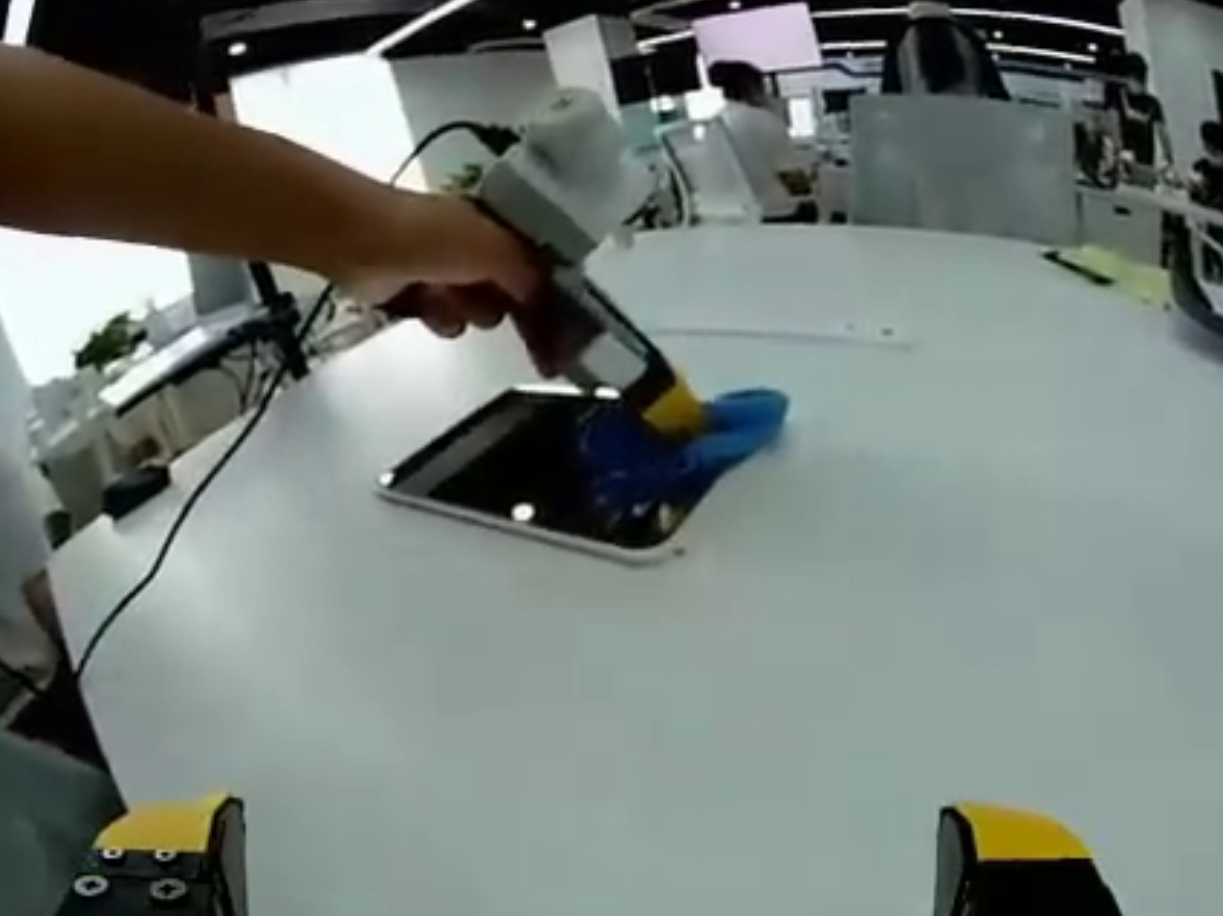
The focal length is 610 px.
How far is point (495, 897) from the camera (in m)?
0.167
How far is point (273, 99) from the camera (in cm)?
364.7
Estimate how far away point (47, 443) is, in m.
1.599
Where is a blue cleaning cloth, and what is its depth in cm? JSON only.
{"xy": [637, 466], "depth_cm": 33.5}
